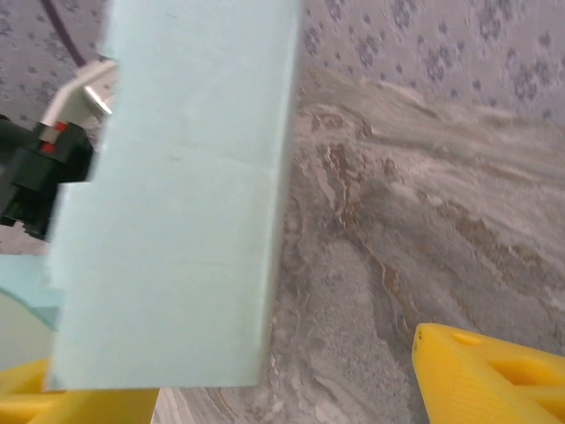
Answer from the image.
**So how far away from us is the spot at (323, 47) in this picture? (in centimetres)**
Roughly 59.3 cm.

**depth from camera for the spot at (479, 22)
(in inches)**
Roughly 16.2 in.

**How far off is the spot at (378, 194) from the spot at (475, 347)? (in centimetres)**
Roughly 30.1 cm.

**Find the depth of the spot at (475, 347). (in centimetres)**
Roughly 7.5 cm.

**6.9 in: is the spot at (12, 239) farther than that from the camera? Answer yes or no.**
Yes.

